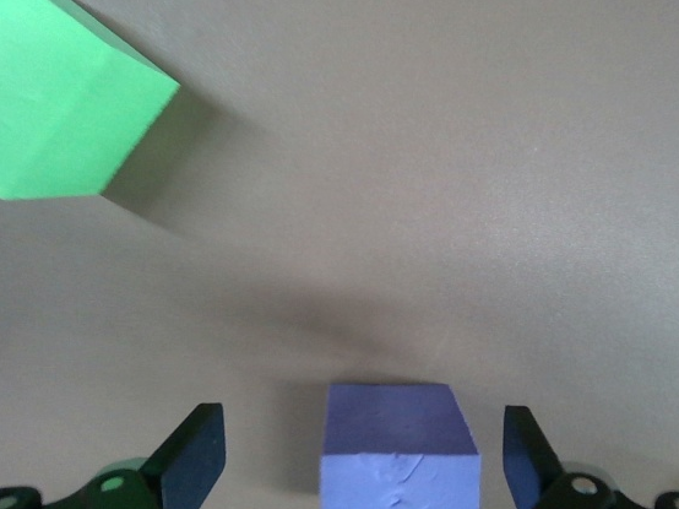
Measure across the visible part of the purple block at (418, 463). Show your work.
Physical size ≈ 5.8 cm
Edge pixels: (320, 463), (481, 463)
Size in the image = 481 - 320 = 161 px
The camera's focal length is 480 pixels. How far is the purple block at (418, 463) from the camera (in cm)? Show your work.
Distance from the camera = focal length × physical size / size in the image = 480 × 5.8 / 161 = 17.3 cm
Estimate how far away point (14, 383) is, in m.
0.215
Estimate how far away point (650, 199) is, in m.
0.226
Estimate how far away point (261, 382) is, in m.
0.224
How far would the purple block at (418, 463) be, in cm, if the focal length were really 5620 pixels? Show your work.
Distance from the camera = focal length × physical size / size in the image = 5620 × 5.8 / 161 = 202.5 cm
